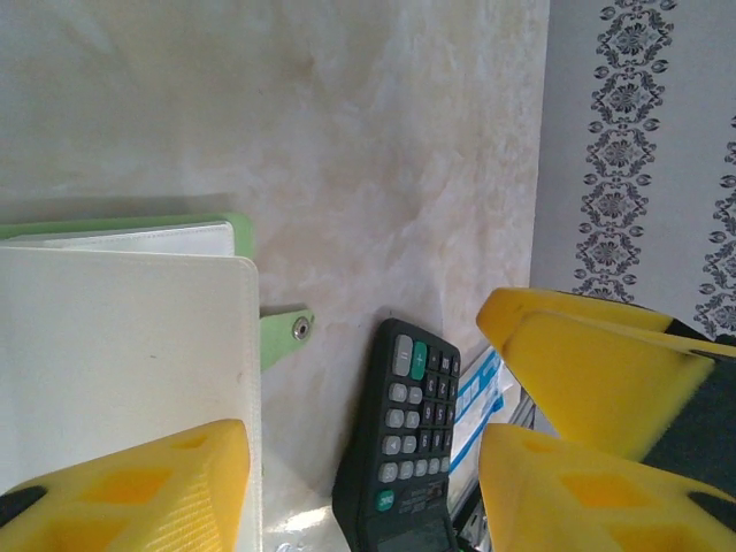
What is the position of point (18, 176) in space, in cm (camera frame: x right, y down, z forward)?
(-8.3, -2.5, 10.8)

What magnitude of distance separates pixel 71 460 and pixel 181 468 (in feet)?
0.255

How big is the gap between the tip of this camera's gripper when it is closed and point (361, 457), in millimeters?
152

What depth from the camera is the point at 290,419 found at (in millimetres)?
206

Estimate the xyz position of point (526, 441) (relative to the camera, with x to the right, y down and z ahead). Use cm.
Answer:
(3.0, 2.9, 8.1)

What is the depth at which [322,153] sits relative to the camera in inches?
7.84

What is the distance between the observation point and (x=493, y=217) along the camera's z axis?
1.312 feet

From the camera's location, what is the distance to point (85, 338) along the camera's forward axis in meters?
0.121

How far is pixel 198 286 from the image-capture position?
0.136 m

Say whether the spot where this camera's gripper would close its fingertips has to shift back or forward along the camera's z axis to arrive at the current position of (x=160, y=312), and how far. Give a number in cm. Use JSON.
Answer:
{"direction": "forward", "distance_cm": 3.7}

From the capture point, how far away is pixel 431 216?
0.297 meters

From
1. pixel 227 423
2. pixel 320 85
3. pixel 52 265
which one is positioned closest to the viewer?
pixel 227 423

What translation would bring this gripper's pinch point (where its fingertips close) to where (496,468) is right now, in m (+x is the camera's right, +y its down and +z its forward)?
(0.025, 0.001, -0.010)

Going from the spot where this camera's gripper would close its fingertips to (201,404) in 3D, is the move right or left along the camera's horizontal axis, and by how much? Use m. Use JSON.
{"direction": "left", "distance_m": 0.051}

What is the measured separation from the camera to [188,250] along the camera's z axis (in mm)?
146

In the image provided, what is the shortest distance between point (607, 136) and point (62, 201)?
21.72 inches

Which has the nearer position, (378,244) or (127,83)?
(127,83)

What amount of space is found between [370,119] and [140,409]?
0.544ft

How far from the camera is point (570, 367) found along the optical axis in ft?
0.336

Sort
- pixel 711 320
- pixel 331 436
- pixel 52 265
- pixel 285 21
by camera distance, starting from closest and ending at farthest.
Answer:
1. pixel 52 265
2. pixel 285 21
3. pixel 331 436
4. pixel 711 320

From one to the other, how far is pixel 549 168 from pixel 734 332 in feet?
0.885

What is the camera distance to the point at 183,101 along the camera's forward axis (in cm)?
14.1

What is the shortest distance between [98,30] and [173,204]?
50mm

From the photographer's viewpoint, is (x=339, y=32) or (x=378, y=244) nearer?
(x=339, y=32)

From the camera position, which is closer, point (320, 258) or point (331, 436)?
point (320, 258)

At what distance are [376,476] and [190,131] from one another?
0.185m

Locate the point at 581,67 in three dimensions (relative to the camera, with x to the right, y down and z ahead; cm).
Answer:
(25.1, -24.2, 50.9)
